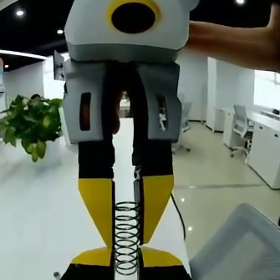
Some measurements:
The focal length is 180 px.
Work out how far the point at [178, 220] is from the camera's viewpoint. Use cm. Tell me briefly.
Along the camera's viewing axis, the point at [178, 220] is 40.7 cm out.
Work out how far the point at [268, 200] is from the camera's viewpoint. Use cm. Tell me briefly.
Along the camera's viewing axis, the point at [268, 200] is 160.4 cm out.
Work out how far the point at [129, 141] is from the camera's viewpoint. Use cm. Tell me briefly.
Along the camera's viewing axis, the point at [129, 141] is 105.0 cm out.
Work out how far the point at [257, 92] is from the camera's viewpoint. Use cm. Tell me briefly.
Along the camera's viewing axis, the point at [257, 92] is 417.0 cm out.
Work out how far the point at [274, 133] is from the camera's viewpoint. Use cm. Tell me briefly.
Along the camera's viewing axis, the point at [274, 133] is 180.3 cm out.
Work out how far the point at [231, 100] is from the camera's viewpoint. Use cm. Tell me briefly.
Along the camera's viewing axis, the point at [231, 100] is 426.2 cm out.
